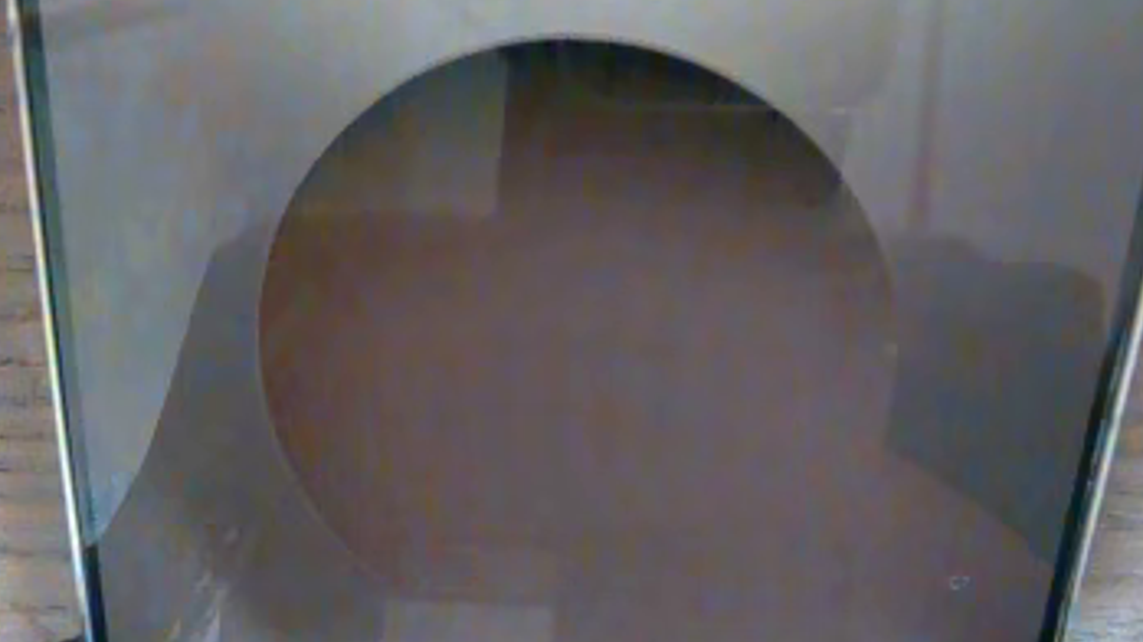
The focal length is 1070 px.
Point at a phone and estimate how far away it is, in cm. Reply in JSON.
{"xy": [617, 67], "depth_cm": 7.2}
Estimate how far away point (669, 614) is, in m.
0.09
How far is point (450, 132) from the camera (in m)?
0.07
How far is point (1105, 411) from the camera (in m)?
0.09
